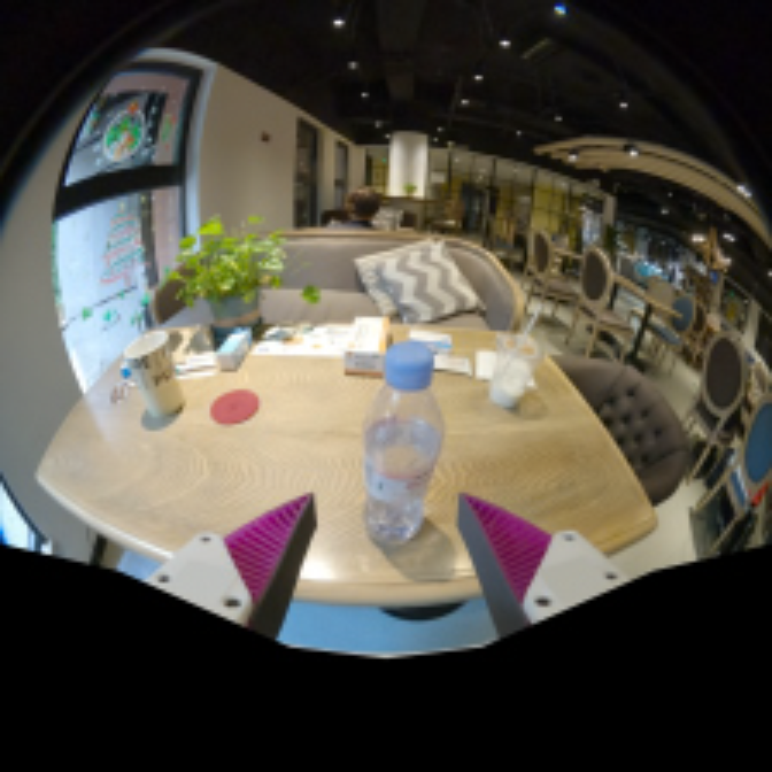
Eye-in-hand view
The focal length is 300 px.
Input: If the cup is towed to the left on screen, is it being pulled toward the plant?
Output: yes
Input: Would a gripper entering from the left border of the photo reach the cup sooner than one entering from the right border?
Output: no
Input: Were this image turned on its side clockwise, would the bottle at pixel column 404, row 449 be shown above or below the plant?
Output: below
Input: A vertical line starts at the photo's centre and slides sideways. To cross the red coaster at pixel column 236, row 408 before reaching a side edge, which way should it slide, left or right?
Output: left
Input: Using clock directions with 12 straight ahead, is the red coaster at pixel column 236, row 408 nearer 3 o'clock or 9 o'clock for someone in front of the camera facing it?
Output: 3 o'clock
